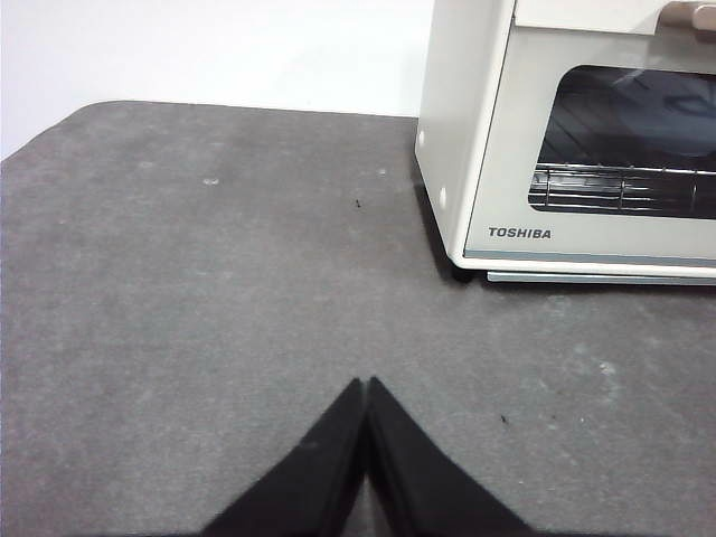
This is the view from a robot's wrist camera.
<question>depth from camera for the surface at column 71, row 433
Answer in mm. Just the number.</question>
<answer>247</answer>
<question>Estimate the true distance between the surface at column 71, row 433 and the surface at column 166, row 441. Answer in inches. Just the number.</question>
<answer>2</answer>
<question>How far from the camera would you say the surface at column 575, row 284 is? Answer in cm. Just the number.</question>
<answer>38</answer>
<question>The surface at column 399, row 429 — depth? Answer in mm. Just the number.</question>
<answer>93</answer>
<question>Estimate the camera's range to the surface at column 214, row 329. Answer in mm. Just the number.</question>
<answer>315</answer>
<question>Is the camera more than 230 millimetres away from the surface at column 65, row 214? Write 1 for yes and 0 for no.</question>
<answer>1</answer>
